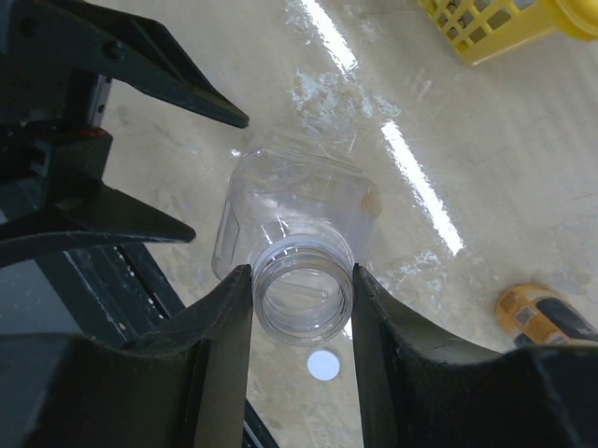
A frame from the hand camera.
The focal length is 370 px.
Tell me the distance from the viewpoint to the orange bottle near <537, 317>. Answer: approximately 12.7 inches
Tell me the distance from the viewpoint to the point at <511, 196>. Answer: approximately 14.9 inches
Tell me the distance from the viewpoint to the point at <184, 135>. Answer: approximately 16.6 inches
Tell me the distance from the viewpoint to the point at <355, 287>. Answer: approximately 4.7 inches
Tell me the distance from the viewpoint to the point at <390, 316>. Answer: approximately 3.7 inches
Tell me the distance from the viewpoint to the point at <543, 108>. Answer: approximately 14.1 inches
